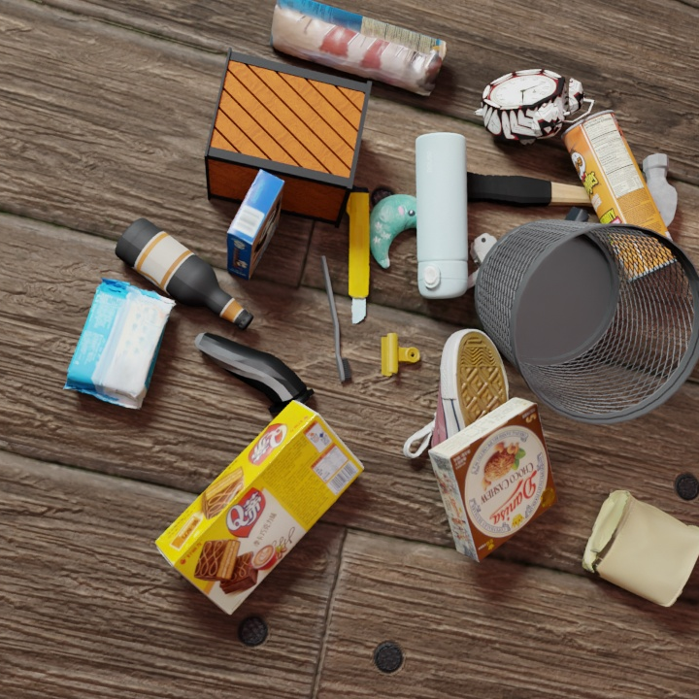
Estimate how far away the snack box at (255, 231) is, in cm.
107.2
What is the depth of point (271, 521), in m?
1.001
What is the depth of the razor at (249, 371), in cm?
109.2
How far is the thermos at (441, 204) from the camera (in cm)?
114.1
